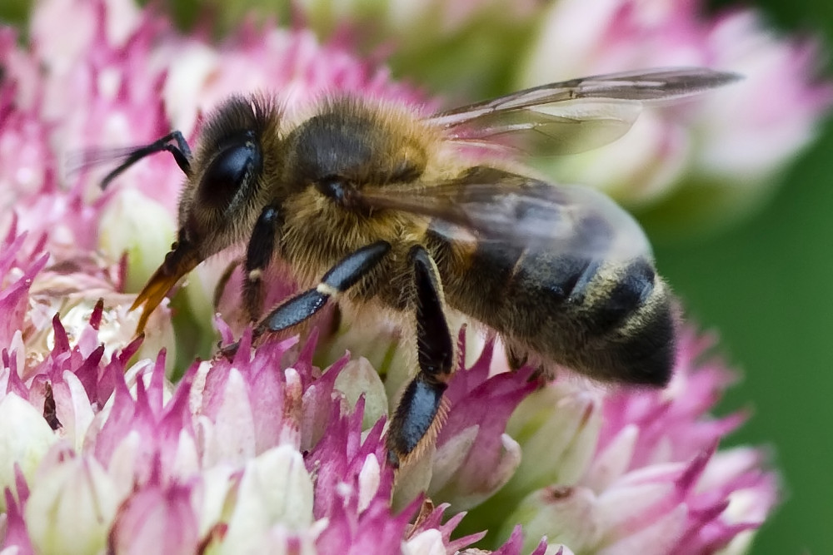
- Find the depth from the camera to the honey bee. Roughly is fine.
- Maybe 0.04 m.
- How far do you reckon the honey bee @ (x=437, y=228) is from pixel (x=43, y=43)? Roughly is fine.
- roughly 0.02 m
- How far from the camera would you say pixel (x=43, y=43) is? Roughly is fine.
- I'd say 0.06 m.
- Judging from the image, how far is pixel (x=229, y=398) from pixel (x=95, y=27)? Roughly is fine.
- Approximately 0.02 m.
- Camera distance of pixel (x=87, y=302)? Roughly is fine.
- Its depth is about 0.05 m.
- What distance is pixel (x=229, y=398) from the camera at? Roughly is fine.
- Roughly 0.04 m from the viewpoint.
